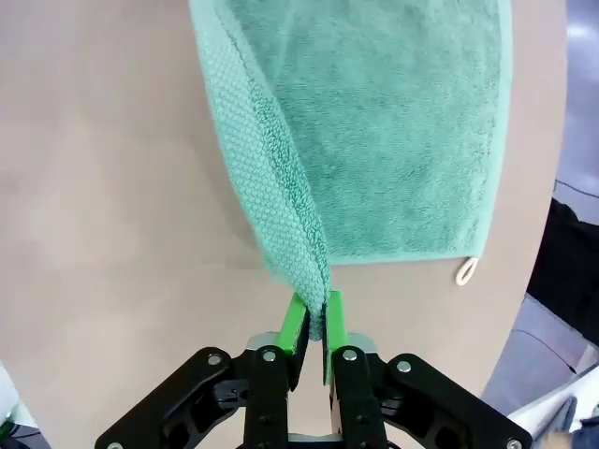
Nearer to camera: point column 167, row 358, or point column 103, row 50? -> point column 103, row 50
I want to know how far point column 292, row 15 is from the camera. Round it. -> about 20 centimetres
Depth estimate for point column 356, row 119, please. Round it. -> about 23 centimetres
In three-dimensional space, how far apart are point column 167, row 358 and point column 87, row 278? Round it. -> about 10 centimetres
